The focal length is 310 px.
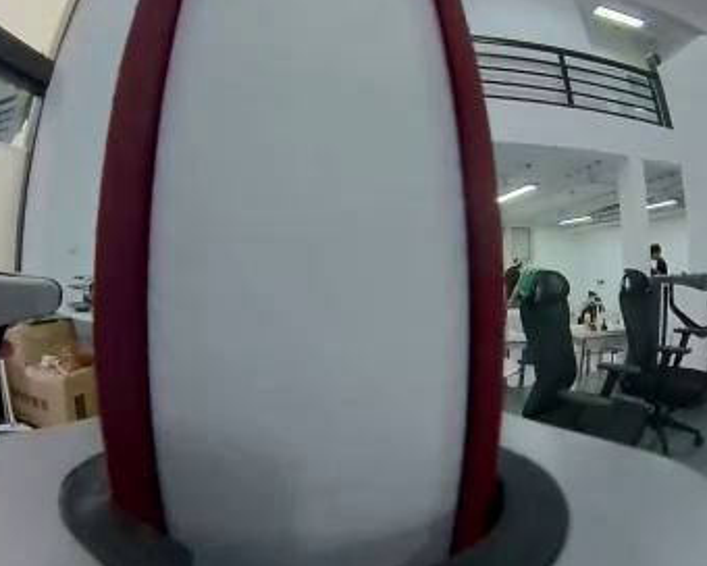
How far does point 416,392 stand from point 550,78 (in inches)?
177.22

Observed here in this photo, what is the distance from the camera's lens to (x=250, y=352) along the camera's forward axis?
9.4cm

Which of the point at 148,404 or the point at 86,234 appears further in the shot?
the point at 86,234

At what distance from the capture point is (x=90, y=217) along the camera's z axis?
2.247 metres

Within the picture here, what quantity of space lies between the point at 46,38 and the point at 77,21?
0.339m

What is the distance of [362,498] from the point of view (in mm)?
107

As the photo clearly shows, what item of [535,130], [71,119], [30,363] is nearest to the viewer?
[30,363]

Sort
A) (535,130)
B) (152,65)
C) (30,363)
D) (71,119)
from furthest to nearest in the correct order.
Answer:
(535,130) → (71,119) → (30,363) → (152,65)

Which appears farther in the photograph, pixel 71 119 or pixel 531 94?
pixel 531 94

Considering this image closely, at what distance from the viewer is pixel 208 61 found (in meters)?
0.084

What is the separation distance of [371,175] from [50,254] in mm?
3038

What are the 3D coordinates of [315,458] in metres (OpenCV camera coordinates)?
(-0.012, 0.061, 0.102)

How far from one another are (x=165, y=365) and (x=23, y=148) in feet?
10.677

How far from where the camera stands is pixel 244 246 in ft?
0.299

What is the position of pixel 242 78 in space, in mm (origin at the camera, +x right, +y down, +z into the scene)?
(-36, -68, 87)

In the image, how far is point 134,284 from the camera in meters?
0.087

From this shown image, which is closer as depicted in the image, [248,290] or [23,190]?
[248,290]

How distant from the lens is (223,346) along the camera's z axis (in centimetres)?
9.3

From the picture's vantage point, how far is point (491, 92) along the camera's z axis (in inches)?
120.82

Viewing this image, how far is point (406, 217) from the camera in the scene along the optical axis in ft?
0.326

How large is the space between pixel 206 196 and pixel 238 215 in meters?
0.012

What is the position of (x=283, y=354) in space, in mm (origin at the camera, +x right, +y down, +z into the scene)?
(-21, 23, 96)

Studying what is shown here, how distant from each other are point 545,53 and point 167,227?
468.5 cm
